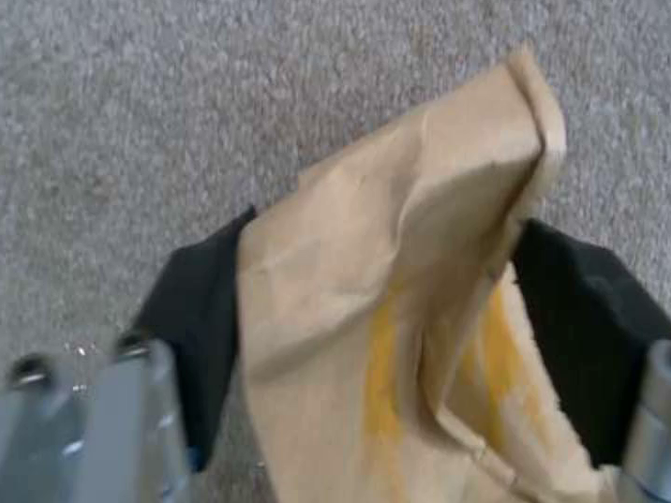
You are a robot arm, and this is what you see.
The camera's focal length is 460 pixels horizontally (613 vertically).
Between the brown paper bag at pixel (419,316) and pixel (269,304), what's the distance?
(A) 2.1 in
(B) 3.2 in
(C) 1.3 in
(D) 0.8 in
(A) 2.1 in
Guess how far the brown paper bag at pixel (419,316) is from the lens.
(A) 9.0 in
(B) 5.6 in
(B) 5.6 in
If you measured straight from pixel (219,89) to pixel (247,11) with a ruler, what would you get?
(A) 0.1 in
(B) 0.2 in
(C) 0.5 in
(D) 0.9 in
(D) 0.9 in
